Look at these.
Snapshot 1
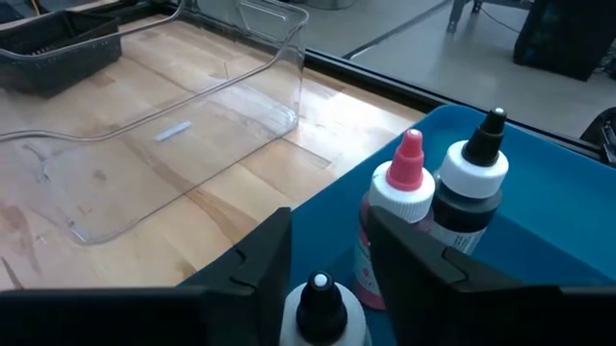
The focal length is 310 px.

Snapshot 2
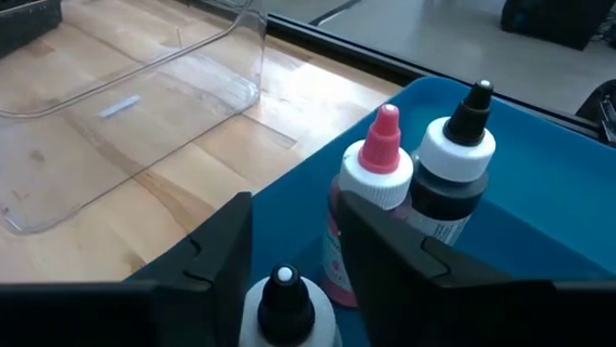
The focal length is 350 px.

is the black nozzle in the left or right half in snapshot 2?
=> Right.
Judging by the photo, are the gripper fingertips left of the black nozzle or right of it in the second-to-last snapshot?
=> Left.
